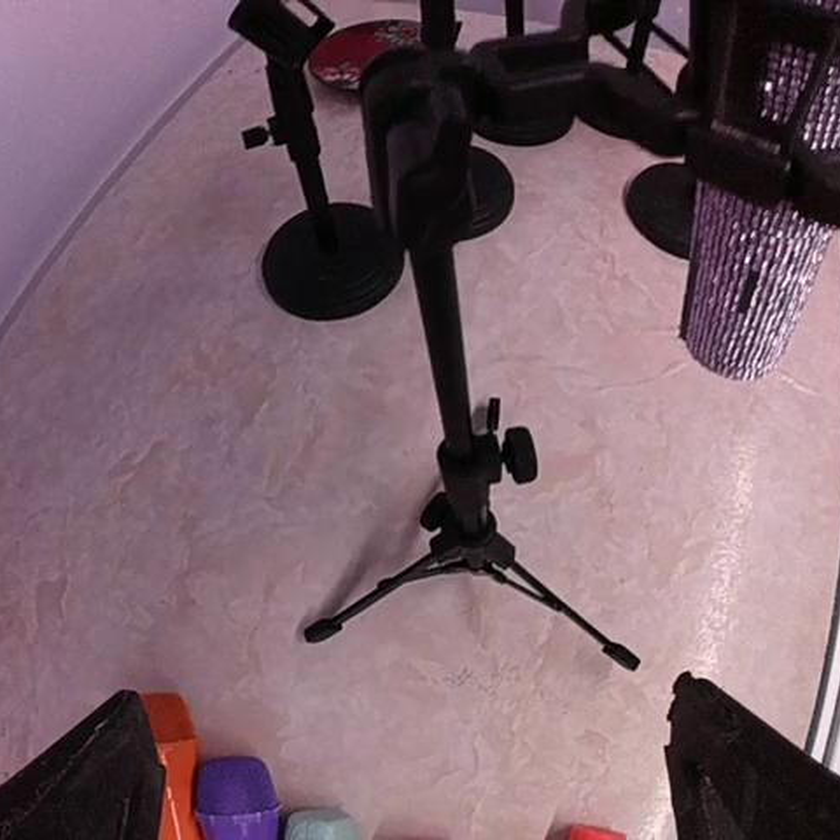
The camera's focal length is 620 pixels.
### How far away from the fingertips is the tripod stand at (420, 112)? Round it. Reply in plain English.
Roughly 10cm.

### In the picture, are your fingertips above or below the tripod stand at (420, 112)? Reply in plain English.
In the picture, the fingertips are below the tripod stand at (420, 112).

